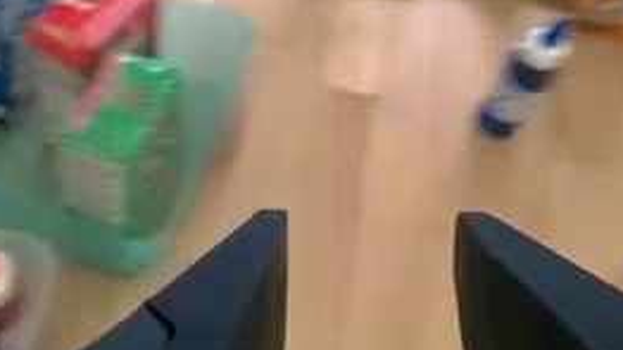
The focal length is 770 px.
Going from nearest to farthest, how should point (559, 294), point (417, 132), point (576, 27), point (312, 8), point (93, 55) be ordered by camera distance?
point (559, 294)
point (93, 55)
point (417, 132)
point (312, 8)
point (576, 27)

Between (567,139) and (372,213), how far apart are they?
186 mm

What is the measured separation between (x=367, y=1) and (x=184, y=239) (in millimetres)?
276

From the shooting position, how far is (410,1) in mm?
664

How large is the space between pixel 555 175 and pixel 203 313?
21.87 inches

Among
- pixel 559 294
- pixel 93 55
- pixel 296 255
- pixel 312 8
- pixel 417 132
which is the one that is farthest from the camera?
pixel 312 8

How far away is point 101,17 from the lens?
0.422 metres

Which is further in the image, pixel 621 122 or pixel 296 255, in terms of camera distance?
pixel 621 122

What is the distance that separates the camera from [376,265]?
0.520 metres

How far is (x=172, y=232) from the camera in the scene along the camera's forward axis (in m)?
0.478

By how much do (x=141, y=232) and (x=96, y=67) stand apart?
0.097 m

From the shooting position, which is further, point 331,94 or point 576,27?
point 576,27

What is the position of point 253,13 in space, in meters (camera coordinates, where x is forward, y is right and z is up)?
(0.619, -0.047, 0.132)

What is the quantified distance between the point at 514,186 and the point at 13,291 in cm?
36.4

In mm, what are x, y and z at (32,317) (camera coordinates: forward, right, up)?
(398, -143, -72)

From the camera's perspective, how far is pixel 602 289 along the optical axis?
82 mm

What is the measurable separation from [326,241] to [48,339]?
184mm

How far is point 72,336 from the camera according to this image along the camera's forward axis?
1.489ft

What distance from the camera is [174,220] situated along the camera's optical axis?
0.483 meters

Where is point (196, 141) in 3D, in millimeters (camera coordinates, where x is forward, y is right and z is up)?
(515, -77, 23)

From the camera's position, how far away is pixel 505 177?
58.2 cm

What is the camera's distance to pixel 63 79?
1.407 ft
